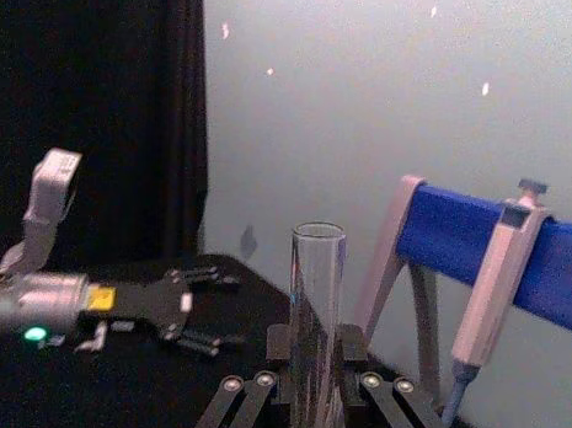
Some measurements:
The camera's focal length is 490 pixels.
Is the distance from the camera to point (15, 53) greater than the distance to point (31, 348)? yes
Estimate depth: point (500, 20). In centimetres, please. 47.0
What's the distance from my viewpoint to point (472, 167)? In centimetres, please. 51.7
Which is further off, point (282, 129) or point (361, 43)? point (282, 129)
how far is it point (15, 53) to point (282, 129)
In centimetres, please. 53.9
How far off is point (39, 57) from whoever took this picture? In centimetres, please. 92.6
